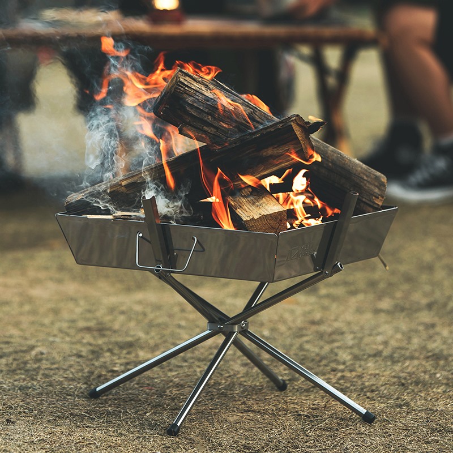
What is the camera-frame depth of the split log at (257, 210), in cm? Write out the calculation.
Opposite edges: (229, 210), (286, 210)
True size parallel to the image plane ~ 7.4 cm
Size in pixels = 286 - 229 = 57 px
Focal length ~ 1990 px
Distance from the camera = focal length * true size / size in pixels = 1990 * 7.4 / 57 = 258.4 cm
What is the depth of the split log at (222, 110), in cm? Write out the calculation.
Opposite edges: (175, 70), (268, 125)
True size parallel to the image plane ~ 14.2 cm
Size in pixels = sqrt((268 - 175)**2 + (125 - 70)**2) = 108 px
Distance from the camera = focal length * true size / size in pixels = 1990 * 14.2 / 108 = 261.6 cm
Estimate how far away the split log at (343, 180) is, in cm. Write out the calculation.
Opposite edges: (310, 165), (382, 204)
True size parallel to the image plane ~ 10.9 cm
Size in pixels = sqrt((382 - 310)**2 + (204 - 165)**2) = 82 px
Distance from the camera = focal length * true size / size in pixels = 1990 * 10.9 / 82 = 264.5 cm
